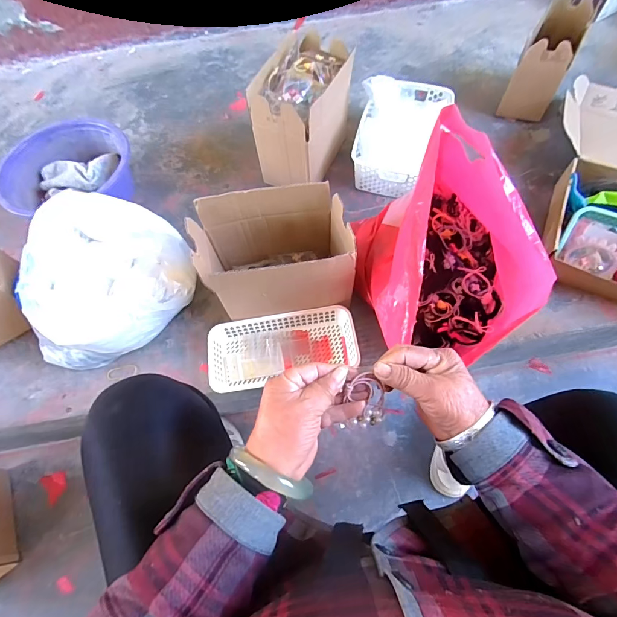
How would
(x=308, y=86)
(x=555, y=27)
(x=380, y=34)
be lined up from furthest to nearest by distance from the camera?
(x=380, y=34)
(x=555, y=27)
(x=308, y=86)

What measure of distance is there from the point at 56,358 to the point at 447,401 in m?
0.695

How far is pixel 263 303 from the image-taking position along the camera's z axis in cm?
66.4

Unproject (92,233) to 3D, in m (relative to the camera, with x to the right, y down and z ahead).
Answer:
(-0.411, -0.143, 0.680)

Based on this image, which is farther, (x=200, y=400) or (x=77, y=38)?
(x=77, y=38)

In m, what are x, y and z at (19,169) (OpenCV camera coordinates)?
(-0.660, -0.316, 0.816)

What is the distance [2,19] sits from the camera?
1069 mm

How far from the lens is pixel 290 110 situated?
26.46 inches

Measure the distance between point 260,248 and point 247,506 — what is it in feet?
1.676

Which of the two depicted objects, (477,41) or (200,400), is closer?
(200,400)

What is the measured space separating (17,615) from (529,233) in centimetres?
111.5

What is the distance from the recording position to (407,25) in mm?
1166

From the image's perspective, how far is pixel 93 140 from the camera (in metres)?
0.879

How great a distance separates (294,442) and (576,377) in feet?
2.737

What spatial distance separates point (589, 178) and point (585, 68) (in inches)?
22.15

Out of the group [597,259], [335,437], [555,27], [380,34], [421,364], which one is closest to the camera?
[421,364]

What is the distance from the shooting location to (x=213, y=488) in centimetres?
28.0

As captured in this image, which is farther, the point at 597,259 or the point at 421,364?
the point at 597,259

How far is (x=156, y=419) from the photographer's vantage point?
15.48 inches

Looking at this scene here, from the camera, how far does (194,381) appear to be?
670 mm

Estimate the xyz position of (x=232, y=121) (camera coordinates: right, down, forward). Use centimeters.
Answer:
(-21.0, -51.9, 99.1)

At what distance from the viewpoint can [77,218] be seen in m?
0.665

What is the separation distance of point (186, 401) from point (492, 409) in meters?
0.332
